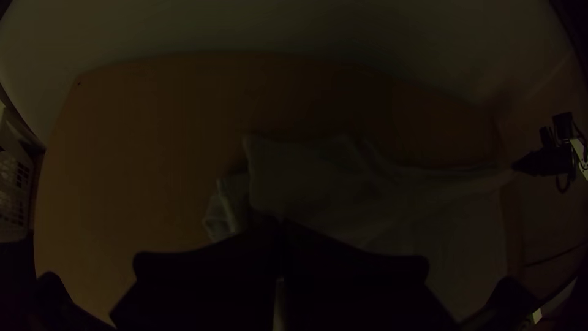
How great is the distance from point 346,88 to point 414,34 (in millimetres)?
199

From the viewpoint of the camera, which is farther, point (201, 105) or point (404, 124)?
point (404, 124)

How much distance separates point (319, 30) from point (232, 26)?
0.143m

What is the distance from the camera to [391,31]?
288mm

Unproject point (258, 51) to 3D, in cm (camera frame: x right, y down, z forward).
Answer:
(-3.8, -20.2, 32.7)

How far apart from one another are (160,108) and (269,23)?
0.209 metres

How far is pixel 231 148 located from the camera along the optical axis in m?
0.238

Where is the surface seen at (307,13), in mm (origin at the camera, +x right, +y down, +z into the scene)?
(41, -241, 263)

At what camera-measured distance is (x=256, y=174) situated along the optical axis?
0.188 metres

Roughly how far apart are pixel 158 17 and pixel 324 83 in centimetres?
29.0

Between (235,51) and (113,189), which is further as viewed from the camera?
(235,51)

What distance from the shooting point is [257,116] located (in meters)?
0.263

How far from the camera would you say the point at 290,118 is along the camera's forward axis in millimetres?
270

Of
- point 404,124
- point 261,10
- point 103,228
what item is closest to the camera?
point 103,228

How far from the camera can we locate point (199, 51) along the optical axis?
0.306 metres

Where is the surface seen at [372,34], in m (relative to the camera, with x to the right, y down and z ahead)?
(0.165, -0.241, 0.298)

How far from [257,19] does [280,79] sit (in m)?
0.108

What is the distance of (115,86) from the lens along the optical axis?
252 millimetres

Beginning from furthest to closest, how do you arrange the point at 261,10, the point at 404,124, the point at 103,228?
the point at 404,124 → the point at 261,10 → the point at 103,228

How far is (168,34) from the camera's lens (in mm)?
257

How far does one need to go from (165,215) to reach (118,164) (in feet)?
0.316

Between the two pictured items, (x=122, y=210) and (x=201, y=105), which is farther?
(x=201, y=105)

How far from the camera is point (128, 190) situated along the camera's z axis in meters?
0.193
